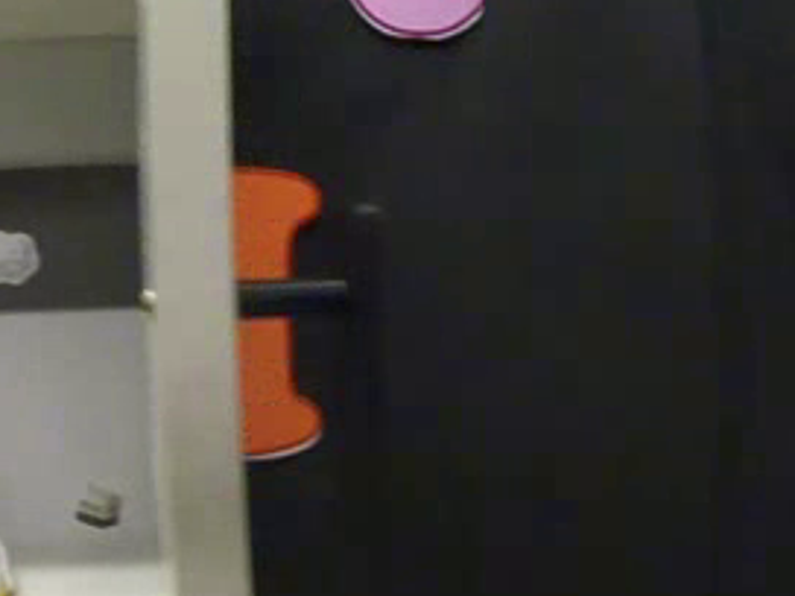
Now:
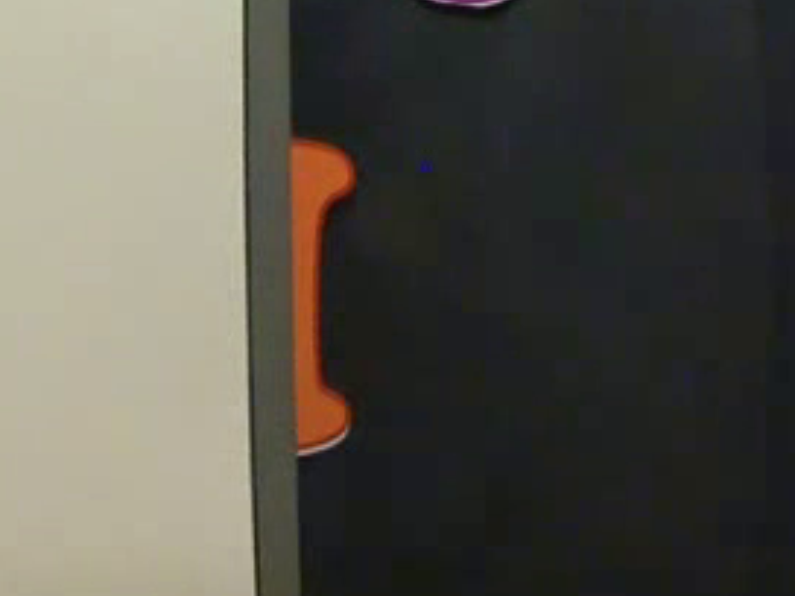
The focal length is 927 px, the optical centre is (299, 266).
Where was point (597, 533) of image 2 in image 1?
[560, 540]
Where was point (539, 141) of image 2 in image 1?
[492, 164]
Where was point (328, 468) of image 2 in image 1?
[294, 473]
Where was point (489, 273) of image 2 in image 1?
[446, 292]
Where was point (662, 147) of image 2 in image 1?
[612, 167]
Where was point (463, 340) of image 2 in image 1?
[423, 357]
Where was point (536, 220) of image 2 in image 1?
[491, 240]
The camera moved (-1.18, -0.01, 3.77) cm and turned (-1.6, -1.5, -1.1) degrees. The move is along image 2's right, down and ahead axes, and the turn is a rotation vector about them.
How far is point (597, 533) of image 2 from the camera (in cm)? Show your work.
In image 1: (560, 540)
Lens distortion: too large to triangulate
Depth ≈ 89.2 cm
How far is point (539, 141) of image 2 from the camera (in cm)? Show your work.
In image 1: (492, 164)
Lens distortion: too large to triangulate
Depth ≈ 91.0 cm
